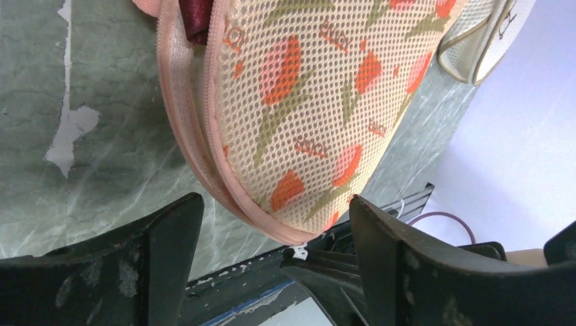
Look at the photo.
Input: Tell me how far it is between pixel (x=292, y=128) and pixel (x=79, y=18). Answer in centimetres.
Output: approx 9.1 cm
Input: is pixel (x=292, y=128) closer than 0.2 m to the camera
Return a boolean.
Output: True
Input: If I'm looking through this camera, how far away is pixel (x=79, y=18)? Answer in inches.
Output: Pixel (x=79, y=18) sits about 4.2 in away.
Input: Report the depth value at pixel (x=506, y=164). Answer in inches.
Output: 21.4 in.
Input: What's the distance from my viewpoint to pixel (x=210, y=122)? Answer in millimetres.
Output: The camera is 102 mm from pixel (x=210, y=122).
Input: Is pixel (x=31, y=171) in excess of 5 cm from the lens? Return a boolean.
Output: True
